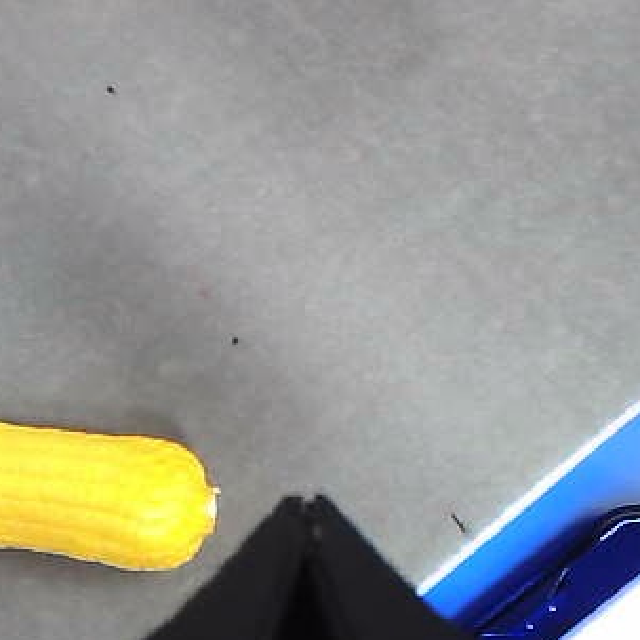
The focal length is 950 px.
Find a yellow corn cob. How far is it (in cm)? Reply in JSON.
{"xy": [32, 493], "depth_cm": 33.4}
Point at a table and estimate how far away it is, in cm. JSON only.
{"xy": [144, 144], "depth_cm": 42.8}
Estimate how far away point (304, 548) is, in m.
0.111
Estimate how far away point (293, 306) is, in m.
0.400
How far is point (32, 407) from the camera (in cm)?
38.9
